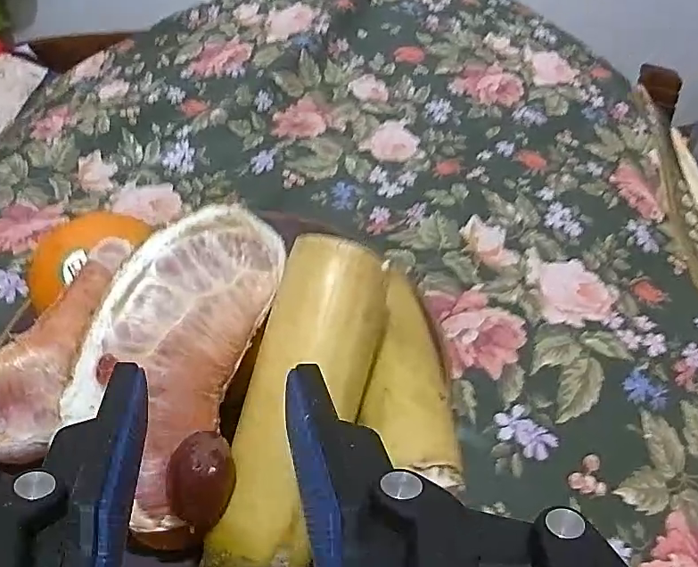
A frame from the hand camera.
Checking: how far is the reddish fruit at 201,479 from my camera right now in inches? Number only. 5.6
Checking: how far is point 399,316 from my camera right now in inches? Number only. 7.8
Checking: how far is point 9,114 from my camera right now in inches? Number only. 29.3
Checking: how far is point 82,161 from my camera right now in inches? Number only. 13.4
